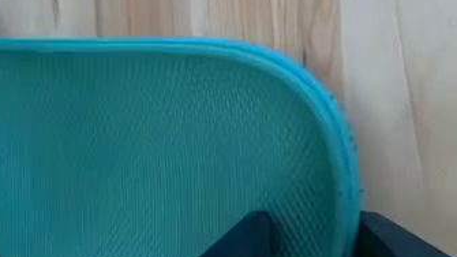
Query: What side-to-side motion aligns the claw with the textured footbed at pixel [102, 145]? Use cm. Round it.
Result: 6 to the left
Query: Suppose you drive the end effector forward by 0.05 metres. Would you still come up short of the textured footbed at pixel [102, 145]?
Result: No.
